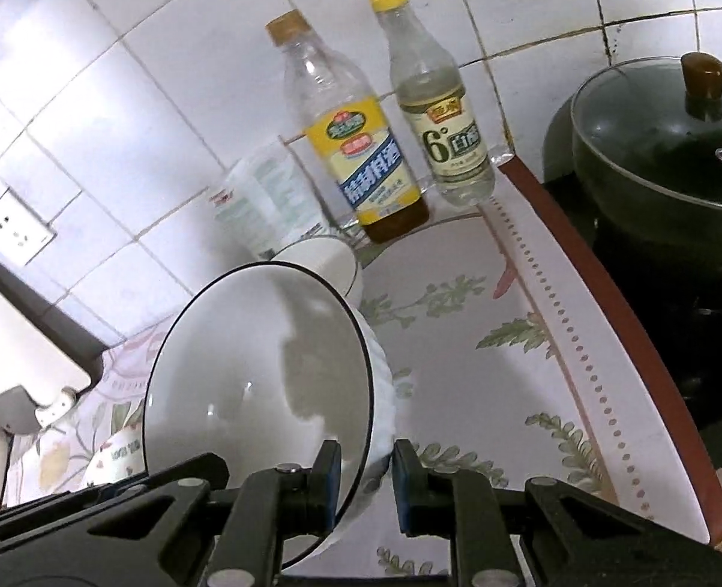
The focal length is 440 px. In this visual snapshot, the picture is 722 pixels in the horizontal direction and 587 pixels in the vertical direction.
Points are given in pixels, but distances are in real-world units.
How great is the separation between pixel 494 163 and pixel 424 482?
46.1 cm

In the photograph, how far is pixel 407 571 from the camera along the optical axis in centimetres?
26.7

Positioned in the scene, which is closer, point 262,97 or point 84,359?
point 262,97

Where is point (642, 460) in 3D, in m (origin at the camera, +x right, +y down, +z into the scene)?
(0.196, 0.109, 0.247)

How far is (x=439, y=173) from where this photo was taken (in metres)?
0.45

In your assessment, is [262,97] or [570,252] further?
[262,97]

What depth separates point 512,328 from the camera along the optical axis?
0.36 metres

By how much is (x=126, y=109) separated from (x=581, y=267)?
467 mm

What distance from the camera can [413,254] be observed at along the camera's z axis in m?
0.46

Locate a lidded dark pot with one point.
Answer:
[701, 152]

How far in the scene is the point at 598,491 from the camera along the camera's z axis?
0.25m

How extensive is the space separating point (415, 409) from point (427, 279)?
0.14m

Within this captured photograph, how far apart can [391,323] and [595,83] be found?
0.31 metres

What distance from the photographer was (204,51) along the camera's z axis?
365mm

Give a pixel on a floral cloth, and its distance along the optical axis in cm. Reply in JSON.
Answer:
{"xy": [467, 356], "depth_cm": 36.0}

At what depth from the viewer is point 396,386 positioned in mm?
369

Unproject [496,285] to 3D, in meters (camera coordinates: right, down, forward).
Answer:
(0.122, -0.008, 0.391)

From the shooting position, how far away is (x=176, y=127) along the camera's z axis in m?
0.42

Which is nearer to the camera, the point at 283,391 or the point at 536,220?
the point at 283,391
